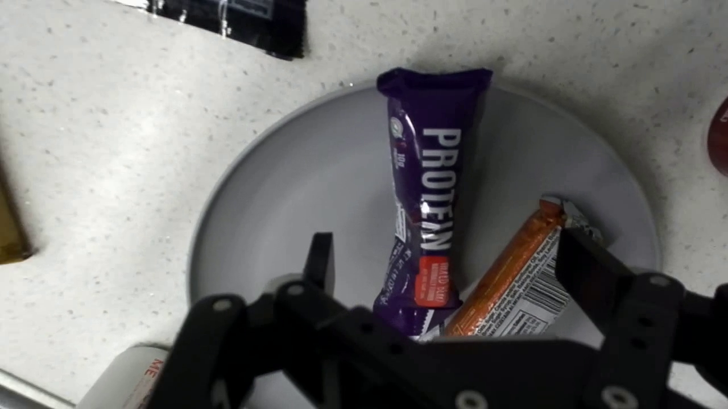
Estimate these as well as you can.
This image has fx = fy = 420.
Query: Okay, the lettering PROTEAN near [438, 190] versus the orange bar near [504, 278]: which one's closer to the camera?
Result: lettering PROTEAN
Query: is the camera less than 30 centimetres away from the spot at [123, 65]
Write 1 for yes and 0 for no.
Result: 1
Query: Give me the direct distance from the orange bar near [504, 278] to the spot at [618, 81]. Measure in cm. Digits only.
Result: 11.3
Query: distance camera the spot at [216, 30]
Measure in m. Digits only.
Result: 0.181
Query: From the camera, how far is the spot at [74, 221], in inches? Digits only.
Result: 9.3
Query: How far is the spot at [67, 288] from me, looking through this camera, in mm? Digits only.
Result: 253
